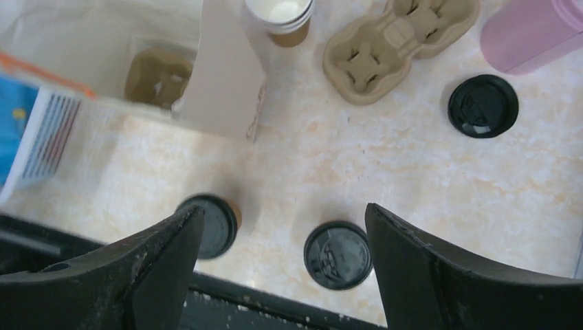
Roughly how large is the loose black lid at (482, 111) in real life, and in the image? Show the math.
True size: about 9.3 cm
Endpoints: (482, 74), (482, 138)
Apparent size = 138 - 74 = 64 px
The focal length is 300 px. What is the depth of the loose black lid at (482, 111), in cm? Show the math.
Depth = focal length * true size / apparent size = 300 * 9.3 / 64 = 43.6 cm
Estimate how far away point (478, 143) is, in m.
0.45
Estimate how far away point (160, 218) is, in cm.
49.9
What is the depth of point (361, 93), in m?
0.41
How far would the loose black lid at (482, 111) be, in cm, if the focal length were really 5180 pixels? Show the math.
Depth = focal length * true size / apparent size = 5180 * 9.3 / 64 = 752.7 cm
